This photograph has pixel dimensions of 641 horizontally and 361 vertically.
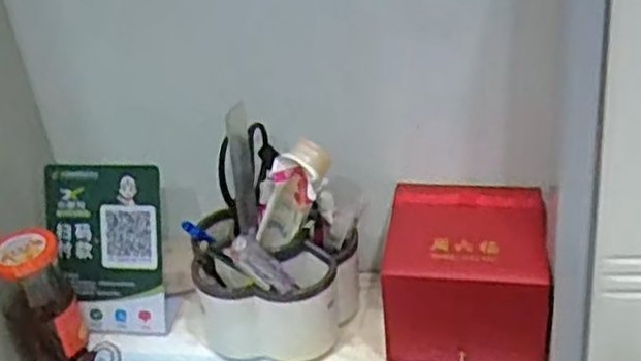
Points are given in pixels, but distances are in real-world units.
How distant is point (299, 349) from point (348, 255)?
9.3 centimetres

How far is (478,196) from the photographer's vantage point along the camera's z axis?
0.693 metres

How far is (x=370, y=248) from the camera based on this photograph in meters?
0.767

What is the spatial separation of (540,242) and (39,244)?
409 mm

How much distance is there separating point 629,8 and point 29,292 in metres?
0.508

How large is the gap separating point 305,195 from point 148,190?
0.148m

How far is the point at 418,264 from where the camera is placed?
0.627 meters

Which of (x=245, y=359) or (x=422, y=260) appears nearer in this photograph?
(x=422, y=260)

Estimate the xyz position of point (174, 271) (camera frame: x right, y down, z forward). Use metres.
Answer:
(-0.140, 0.088, 0.756)

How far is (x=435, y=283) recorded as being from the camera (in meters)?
0.623

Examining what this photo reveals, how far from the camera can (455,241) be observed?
25.40 inches

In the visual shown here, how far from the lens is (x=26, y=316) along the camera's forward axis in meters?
0.659

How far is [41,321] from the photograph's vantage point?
66.1 cm

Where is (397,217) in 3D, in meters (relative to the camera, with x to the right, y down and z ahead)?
(0.065, 0.031, 0.661)

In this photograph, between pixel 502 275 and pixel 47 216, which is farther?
pixel 47 216

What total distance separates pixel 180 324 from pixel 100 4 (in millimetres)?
306

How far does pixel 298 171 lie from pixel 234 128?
6.3 cm

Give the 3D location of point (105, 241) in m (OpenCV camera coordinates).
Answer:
(-0.195, 0.056, 0.711)

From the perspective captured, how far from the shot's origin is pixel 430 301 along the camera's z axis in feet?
2.086

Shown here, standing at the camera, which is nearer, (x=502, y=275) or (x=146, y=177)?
(x=502, y=275)

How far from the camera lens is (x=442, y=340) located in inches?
25.83
